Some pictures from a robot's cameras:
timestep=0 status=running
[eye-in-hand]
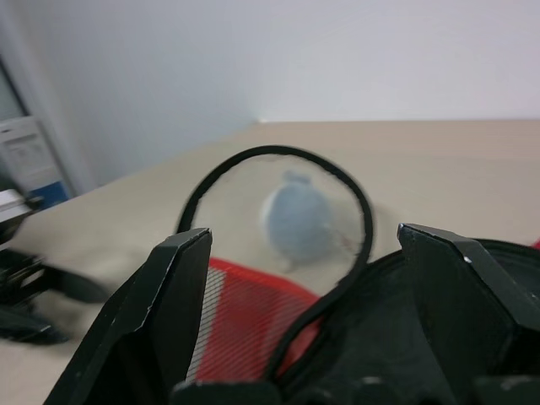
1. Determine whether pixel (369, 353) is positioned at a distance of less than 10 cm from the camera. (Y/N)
N.
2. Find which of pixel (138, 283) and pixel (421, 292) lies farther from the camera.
Comparing pixel (138, 283) with pixel (421, 292), the object at greater depth is pixel (421, 292).
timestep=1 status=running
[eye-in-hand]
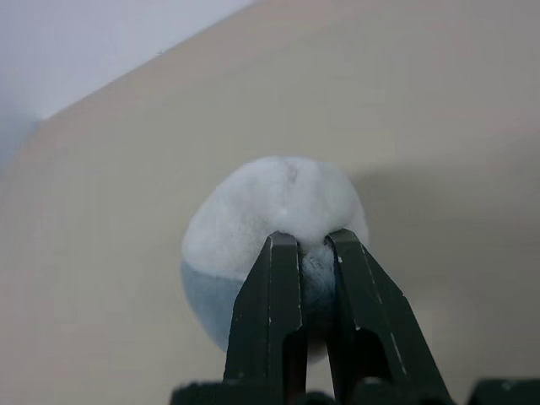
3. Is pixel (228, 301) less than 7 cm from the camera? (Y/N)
N.
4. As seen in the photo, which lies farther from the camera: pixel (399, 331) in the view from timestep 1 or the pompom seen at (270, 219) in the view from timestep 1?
Seen from the camera, of pixel (399, 331) in the view from timestep 1 and the pompom seen at (270, 219) in the view from timestep 1 the further one is the pompom seen at (270, 219) in the view from timestep 1.
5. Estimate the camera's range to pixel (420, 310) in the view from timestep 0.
Seen from the camera, pixel (420, 310) in the view from timestep 0 lies at a depth of 8.7 cm.
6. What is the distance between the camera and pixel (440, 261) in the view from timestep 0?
The picture puts pixel (440, 261) in the view from timestep 0 at a depth of 7.9 cm.
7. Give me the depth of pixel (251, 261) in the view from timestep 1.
From the lens, pixel (251, 261) in the view from timestep 1 is about 9.5 cm away.
